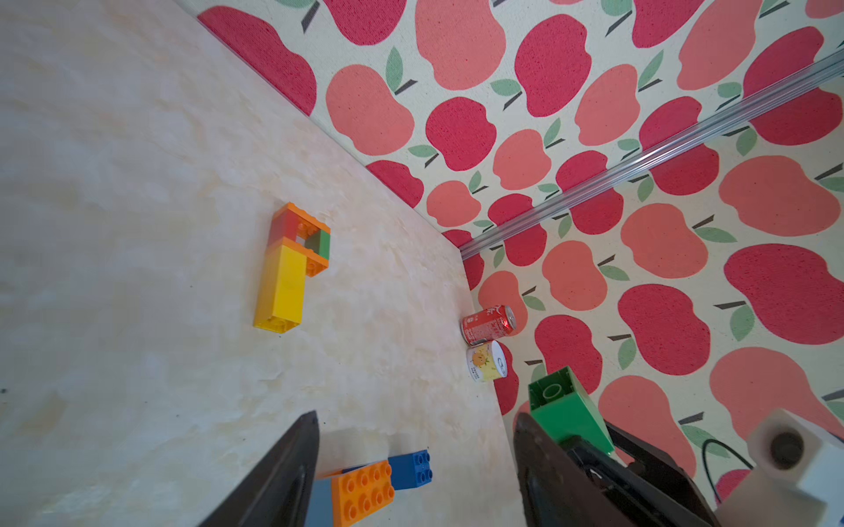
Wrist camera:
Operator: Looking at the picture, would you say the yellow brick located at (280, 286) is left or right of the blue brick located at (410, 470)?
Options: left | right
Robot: left
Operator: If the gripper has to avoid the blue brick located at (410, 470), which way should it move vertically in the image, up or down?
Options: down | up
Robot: up
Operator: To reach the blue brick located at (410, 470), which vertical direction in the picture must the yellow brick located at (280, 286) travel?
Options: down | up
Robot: down
